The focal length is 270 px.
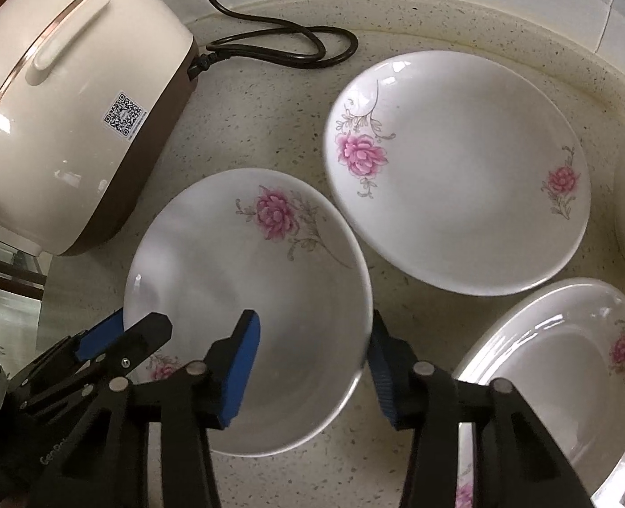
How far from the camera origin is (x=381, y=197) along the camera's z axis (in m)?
0.13

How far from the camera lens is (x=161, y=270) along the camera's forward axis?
0.14 m

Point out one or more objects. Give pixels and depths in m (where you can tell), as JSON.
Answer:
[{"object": "cream rice cooker", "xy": [62, 116]}, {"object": "speckled stone tabletop", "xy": [271, 116], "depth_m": 0.166}]

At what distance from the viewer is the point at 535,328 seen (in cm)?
9.5

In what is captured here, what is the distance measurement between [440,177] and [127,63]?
0.683ft

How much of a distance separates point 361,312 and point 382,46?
0.20 m

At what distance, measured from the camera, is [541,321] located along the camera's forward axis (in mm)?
94

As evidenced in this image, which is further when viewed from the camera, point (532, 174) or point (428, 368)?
point (532, 174)

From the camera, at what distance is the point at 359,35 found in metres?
0.17

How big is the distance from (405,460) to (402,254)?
103 mm

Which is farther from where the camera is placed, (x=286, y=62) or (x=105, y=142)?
(x=286, y=62)

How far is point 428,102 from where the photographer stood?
137 mm

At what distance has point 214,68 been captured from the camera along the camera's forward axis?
0.665ft

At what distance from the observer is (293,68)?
177mm

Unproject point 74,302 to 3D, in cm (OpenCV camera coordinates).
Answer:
(-21.6, 4.4, 17.9)

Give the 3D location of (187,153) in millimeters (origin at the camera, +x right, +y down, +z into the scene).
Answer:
(-90, -73, 177)

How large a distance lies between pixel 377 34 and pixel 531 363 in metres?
0.25
